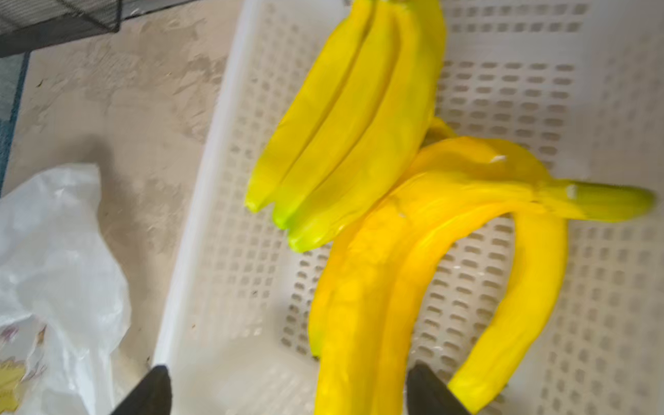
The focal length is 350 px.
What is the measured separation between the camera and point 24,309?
0.338 m

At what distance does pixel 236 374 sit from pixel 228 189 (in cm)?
14.1

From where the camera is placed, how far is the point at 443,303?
28.2 centimetres

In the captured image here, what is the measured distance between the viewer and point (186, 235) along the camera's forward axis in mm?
245

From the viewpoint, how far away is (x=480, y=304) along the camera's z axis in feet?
0.894

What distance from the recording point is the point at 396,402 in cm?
23.7

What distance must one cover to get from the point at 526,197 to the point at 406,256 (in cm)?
7.9

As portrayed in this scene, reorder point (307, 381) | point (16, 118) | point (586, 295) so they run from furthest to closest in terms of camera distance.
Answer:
point (16, 118) → point (307, 381) → point (586, 295)

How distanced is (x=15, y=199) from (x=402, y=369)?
0.434 m

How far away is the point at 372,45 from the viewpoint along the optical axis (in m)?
0.246

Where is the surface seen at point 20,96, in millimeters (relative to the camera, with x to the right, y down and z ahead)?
(-604, -200, 592)

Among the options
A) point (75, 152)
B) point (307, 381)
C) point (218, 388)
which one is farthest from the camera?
point (75, 152)

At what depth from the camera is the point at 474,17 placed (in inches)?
10.78

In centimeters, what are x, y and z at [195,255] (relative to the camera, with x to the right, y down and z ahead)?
(-10.1, 3.3, 24.4)

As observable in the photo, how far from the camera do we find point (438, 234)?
0.250 metres

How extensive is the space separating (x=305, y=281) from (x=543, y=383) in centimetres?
18.4

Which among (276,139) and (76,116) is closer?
(276,139)

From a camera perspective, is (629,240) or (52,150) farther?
(52,150)

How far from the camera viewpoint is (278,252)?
0.323m

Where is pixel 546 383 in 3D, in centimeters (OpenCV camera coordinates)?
(13.8, 10.7, 25.2)

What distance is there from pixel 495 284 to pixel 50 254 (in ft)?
1.396

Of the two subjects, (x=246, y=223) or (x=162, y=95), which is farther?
(x=162, y=95)

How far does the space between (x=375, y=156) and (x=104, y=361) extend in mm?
339
